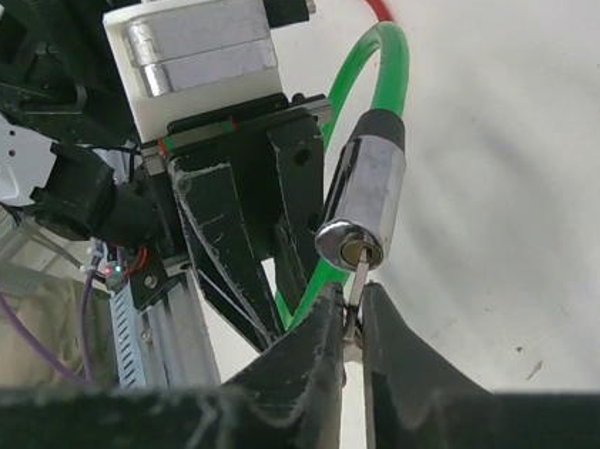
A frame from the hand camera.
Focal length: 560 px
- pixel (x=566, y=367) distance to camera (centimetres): 31.7
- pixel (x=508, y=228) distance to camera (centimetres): 37.5
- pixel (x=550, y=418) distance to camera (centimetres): 3.2
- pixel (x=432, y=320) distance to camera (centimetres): 38.6
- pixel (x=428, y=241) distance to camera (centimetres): 41.3
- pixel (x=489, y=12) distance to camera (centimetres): 46.2
